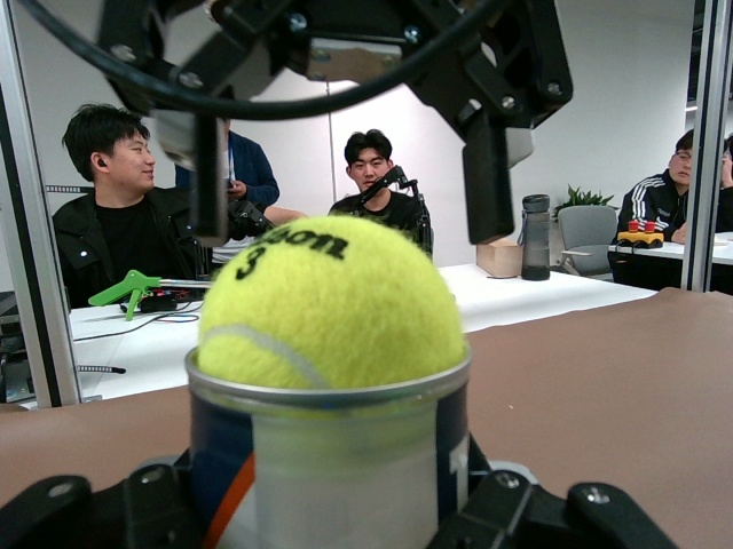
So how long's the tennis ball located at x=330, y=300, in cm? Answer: ~5.8 cm.
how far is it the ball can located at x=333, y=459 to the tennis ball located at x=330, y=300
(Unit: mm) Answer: ~31 mm.
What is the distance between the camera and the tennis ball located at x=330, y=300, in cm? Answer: ~8.8 cm.
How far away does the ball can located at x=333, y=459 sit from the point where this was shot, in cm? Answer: ~8.5 cm.
